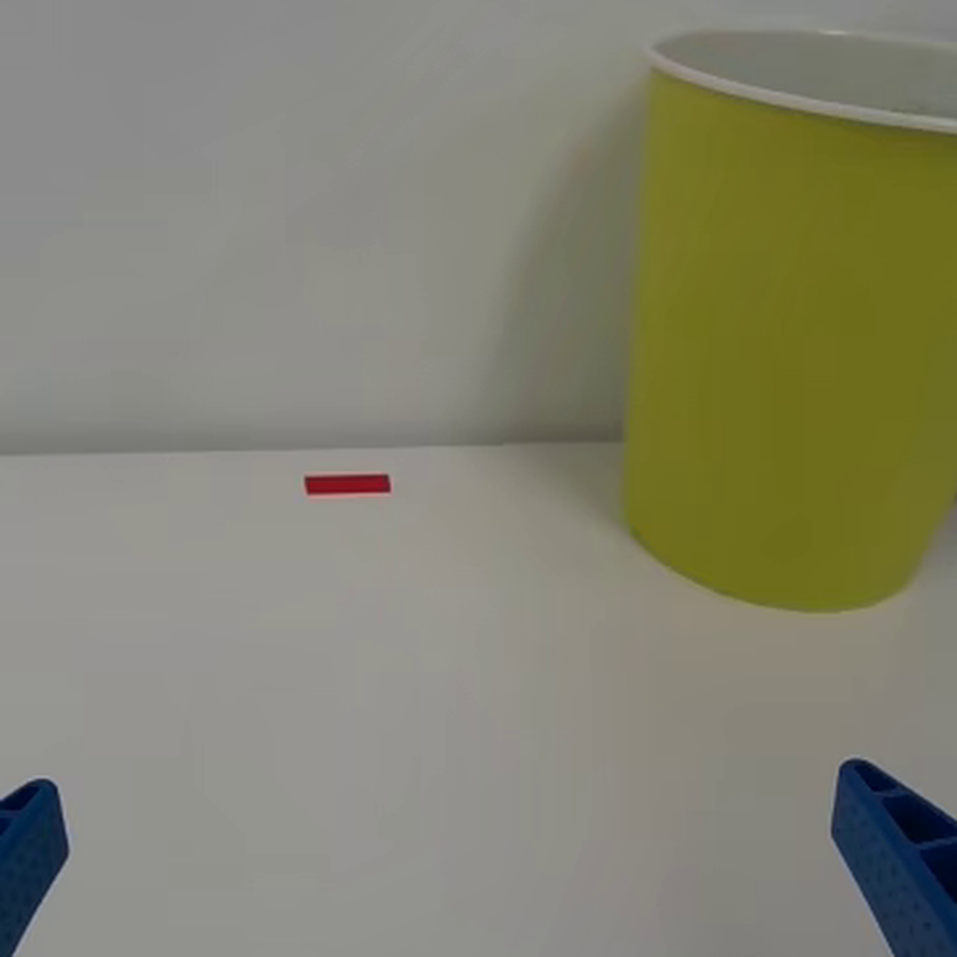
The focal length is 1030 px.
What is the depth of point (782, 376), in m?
0.427
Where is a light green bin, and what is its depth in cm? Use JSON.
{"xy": [840, 371], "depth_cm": 41.7}
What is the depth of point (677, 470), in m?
0.488
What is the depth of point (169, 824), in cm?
36.5
